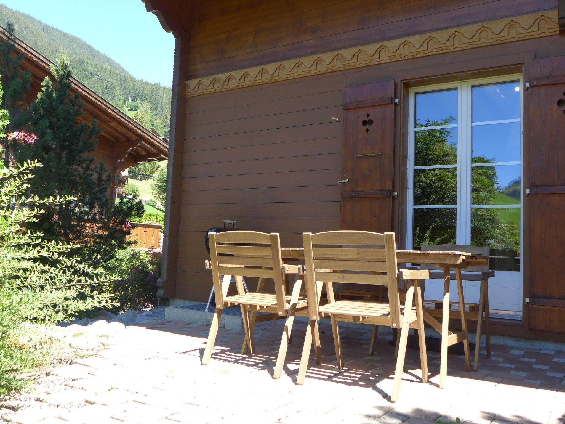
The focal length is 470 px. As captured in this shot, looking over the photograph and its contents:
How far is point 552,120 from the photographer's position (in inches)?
148

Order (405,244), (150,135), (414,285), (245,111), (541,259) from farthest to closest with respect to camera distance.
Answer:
(150,135) → (245,111) → (405,244) → (541,259) → (414,285)

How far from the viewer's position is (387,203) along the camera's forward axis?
440 centimetres

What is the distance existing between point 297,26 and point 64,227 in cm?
362

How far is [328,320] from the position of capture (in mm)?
4773

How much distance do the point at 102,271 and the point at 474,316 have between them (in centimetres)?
260

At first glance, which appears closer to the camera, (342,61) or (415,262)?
(415,262)

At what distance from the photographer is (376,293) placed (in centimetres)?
385

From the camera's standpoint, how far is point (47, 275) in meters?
2.82

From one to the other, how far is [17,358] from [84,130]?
4.14m

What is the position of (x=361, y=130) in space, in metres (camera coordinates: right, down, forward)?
(0.77, -0.80, 4.63)

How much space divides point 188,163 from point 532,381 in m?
4.45

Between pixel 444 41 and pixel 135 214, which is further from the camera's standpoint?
pixel 135 214

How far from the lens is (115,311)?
6.20m

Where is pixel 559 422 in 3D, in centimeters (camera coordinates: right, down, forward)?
(118, 90, 202)

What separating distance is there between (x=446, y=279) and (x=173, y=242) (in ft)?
12.6

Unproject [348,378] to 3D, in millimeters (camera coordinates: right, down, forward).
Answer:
(378, 955, 2721)

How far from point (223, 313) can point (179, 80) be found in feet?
10.0

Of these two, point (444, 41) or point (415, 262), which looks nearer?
point (415, 262)

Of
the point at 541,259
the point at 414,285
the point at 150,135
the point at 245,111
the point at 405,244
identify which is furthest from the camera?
the point at 150,135

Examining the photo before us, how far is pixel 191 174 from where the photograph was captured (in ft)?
19.4

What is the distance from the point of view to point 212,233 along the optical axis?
307cm

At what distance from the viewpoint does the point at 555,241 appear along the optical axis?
3.68m
